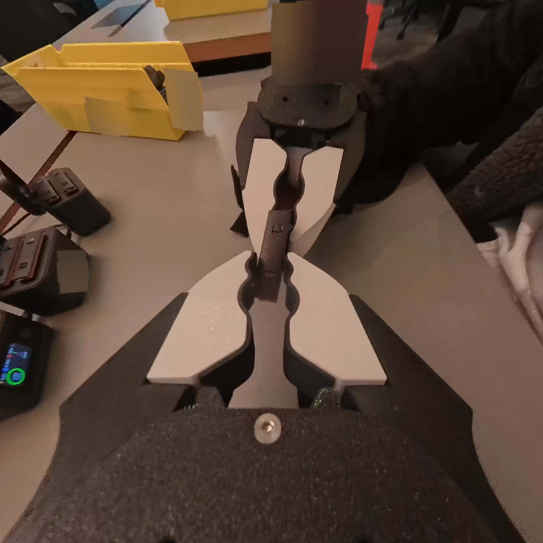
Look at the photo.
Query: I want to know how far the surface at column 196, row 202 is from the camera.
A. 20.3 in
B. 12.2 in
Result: B
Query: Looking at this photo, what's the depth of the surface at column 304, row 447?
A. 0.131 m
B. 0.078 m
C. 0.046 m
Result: C
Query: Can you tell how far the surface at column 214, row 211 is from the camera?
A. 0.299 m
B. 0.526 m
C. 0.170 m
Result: A
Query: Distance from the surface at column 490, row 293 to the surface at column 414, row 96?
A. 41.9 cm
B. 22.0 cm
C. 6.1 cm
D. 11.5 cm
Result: B
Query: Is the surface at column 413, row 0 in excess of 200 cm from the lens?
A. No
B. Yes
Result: B
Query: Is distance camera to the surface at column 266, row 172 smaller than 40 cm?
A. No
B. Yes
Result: B
